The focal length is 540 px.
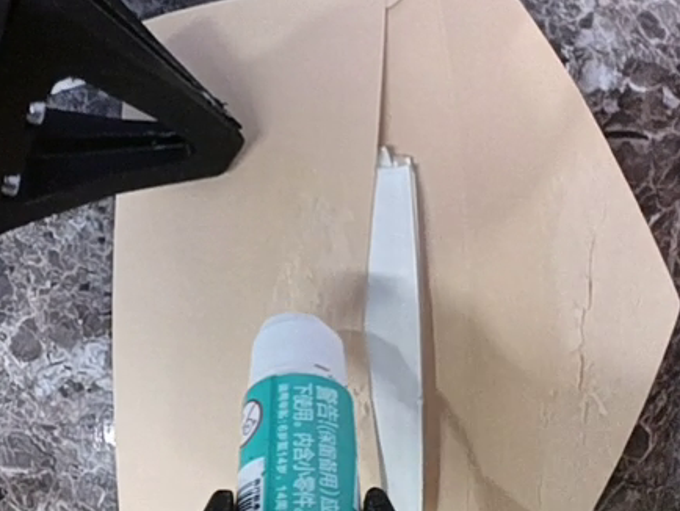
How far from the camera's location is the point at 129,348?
162 millimetres

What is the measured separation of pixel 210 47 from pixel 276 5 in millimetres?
26

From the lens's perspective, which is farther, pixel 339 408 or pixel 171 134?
pixel 171 134

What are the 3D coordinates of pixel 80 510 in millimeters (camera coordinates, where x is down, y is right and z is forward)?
(92, -90, 161)

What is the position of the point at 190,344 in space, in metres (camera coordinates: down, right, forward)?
(0.027, -0.045, 0.156)

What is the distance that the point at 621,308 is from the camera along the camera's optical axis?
0.130 metres

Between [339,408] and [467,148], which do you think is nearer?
[339,408]

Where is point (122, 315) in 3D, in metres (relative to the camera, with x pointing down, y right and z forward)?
(0.020, -0.070, 0.164)

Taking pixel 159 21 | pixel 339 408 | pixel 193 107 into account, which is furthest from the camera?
pixel 159 21

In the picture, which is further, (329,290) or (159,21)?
(159,21)

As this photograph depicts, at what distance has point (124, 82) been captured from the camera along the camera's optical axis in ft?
0.347

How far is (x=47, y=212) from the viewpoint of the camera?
4.75 inches

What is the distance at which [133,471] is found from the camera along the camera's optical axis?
157 mm

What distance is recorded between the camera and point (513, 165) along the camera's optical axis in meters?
0.141

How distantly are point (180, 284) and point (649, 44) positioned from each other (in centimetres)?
16.3

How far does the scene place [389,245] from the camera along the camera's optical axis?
0.146 meters

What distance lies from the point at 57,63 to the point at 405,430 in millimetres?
121

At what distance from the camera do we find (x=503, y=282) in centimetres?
13.8

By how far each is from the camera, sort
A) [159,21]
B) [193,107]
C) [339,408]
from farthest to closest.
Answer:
[159,21], [193,107], [339,408]

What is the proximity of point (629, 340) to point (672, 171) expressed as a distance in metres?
0.050

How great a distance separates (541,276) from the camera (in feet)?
0.446

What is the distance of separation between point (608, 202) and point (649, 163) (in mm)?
20

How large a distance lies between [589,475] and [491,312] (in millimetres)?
54
